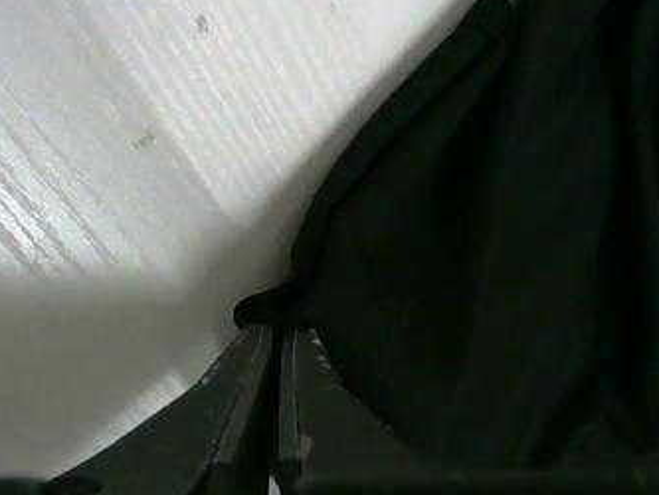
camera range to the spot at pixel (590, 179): 0.26 m
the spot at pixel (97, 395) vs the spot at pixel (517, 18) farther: the spot at pixel (517, 18)
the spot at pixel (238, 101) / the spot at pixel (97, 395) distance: 0.06 m
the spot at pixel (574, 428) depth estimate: 0.28 m
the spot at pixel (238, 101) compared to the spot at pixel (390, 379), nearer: the spot at pixel (238, 101)
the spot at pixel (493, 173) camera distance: 0.21 m
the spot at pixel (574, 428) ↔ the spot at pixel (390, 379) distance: 0.11 m
